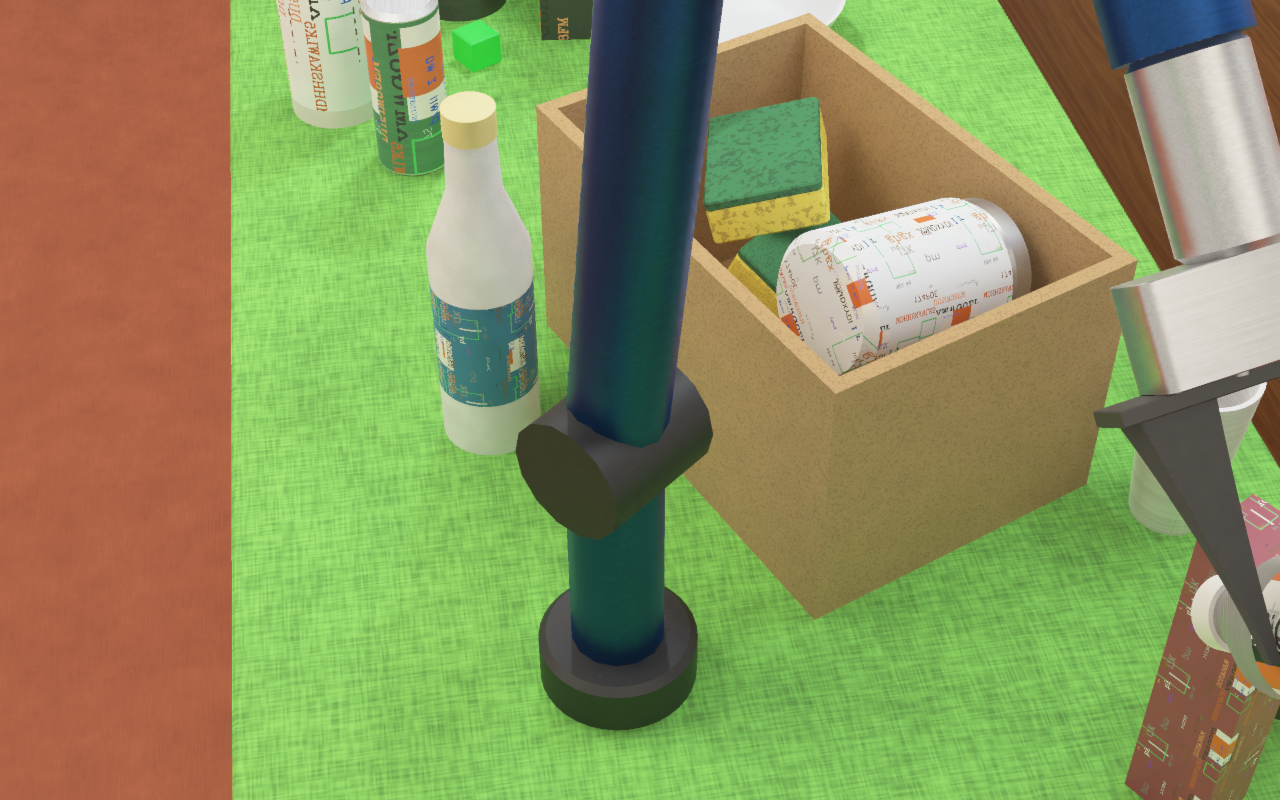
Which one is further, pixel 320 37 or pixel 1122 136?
pixel 1122 136

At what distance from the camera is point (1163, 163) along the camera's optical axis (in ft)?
2.01

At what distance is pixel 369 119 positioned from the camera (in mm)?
1380

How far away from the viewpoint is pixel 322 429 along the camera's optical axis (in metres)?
1.13

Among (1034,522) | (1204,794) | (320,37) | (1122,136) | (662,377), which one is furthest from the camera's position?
(1122,136)

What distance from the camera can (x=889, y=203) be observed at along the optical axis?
1.15 m

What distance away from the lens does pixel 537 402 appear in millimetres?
1114

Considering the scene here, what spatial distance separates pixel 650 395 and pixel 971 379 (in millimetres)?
220

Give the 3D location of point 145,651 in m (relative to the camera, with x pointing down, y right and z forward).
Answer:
(0.282, -0.554, 2.049)

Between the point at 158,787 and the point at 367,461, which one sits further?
the point at 158,787

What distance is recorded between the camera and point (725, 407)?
1.01 metres

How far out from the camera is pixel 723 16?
1480mm

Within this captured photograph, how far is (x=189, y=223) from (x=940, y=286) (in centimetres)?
185.0

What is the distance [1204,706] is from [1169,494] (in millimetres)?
276

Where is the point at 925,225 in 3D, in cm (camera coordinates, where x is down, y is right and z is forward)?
(-9.5, 15.5, 99.5)

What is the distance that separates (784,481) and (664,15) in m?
0.37

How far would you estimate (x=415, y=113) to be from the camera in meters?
1.28
